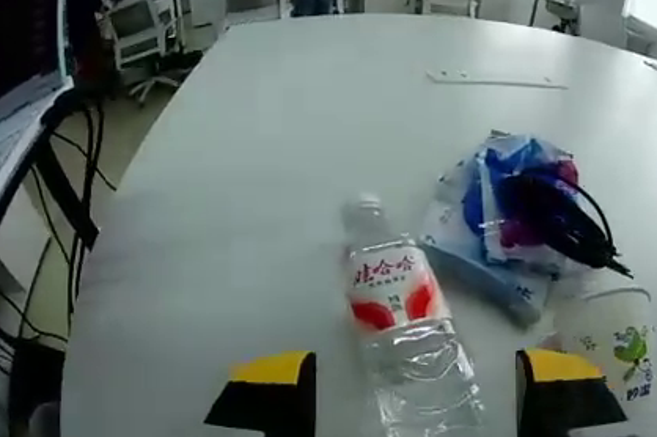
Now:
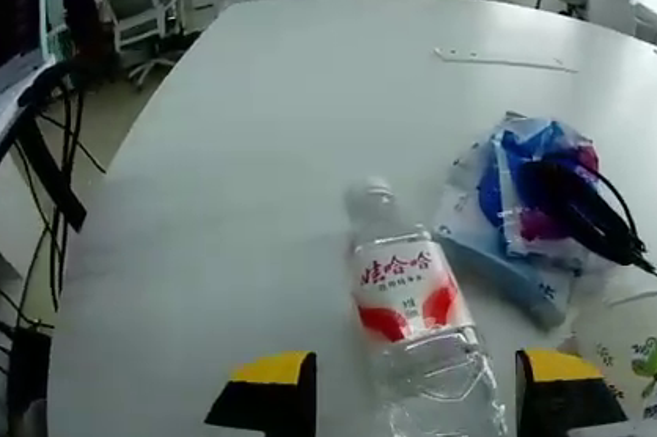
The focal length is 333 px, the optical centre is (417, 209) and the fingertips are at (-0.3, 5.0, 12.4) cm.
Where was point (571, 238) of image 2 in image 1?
[546, 244]
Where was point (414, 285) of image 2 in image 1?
[399, 284]
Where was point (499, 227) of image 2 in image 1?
[480, 236]
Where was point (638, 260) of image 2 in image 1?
[612, 263]
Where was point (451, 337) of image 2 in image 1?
[431, 328]
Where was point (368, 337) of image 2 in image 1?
[359, 328]
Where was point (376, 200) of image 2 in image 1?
[368, 213]
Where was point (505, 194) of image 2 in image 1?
[486, 207]
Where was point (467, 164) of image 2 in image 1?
[452, 180]
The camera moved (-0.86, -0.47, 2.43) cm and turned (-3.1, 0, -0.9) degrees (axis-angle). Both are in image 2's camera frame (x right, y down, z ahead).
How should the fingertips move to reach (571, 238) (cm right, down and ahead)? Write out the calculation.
In image 1: (546, 244)
Lens distortion: too large to triangulate
Estimated depth ≈ 19.9 cm
Right of the camera ≈ 10.0 cm
Down from the camera ≈ 1.8 cm
Offset = (right, down, depth) - fingertips = (10.0, 1.8, 19.9) - (-0.3, 5.0, 12.4) = (10.3, -3.2, 7.5) cm
Between the fingers? no
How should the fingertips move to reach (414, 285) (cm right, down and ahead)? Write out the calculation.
In image 1: (399, 284)
Lens distortion: small
Without the rotation = (399, 284) rotated by (3.1, 0, 0.9) degrees = (398, 265)
Parallax in y = 265 - 285 = -20 px
Pixels from centre = 265 - 209 = 56 px
Depth = (focal length * move down - pixels from centre * move ahead) / parallax = (333 * (-0.47) - 56 * 2.43) / (-20) = (-156.51 - 136.08) / (-20) = -292.59 / (-20) = 14.6 cm
Right of the camera = (x - centre x) * depth / focal length = (414 - 417) * 14.6 / 333 = -0.1 cm
Down from the camera = (y - centre y) * depth / focal length = (285 - 209) * 14.6 / 333 = 3.3 cm
Offset = (right, down, depth) - fingertips = (-0.1, 3.3, 14.6) - (-0.3, 5.0, 12.4) = (0.2, -1.7, 2.2) cm
Between the fingers? no
